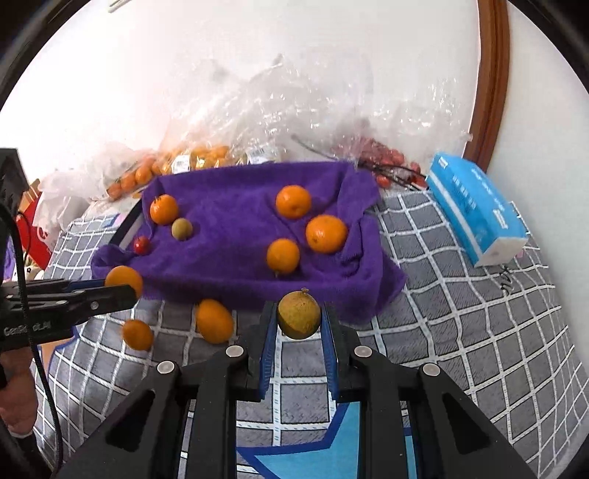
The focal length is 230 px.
Operator: Tell me by how much the spot at (365,117) is farther from the camera than the spot at (319,296). Tell me briefly.
Robot: Just about 18.0 cm.
Operator: What depth does the camera see the spot at (448,348) at? Answer in a sentence.
Robot: I'd say 15.1 cm.
Operator: Kindly provide the distance between the spot at (448,348) and the spot at (319,296). Tell me briefly.
Robot: Close to 12.4 cm.
Operator: closer to camera: the spot at (250,294) or the spot at (314,322)? Answer in a sentence.
Robot: The spot at (314,322) is the nearer one.
